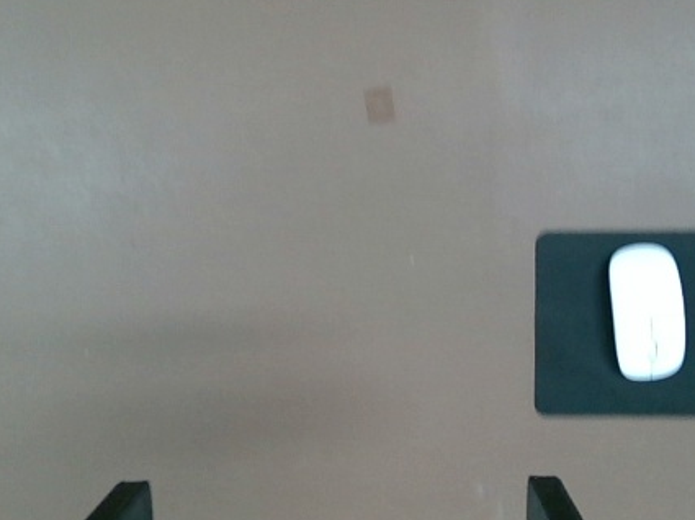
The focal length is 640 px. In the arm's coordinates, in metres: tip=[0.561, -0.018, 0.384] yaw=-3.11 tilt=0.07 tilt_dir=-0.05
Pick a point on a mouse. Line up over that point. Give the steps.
Mouse: pixel (648, 309)
Spot straight below the gripper: (402, 284)
Gap right in the image ≈ 0.206 m
Gap up in the image ≈ -0.021 m
Image right, in the arm's axes = (cos(yaw), sin(yaw)) = (cos(-3.11), sin(-3.11)) = (-1.000, -0.032)
Image up, in the arm's axes = (-sin(yaw), cos(yaw)) = (0.032, -1.000)
Move = gap right × image right + gap up × image up = 0.206 × (-1.000, -0.032) + (-0.021) × (0.032, -1.000) = (-0.207, 0.014) m
Goal = tip + move = (0.561, -0.018) + (-0.207, 0.014) = (0.354, -0.004) m
Distance to move = √((-0.207)² + 0.014²) = 0.207 m
Lined up already (within 0.02 m)? 0.207 ≥ 0.02, so no
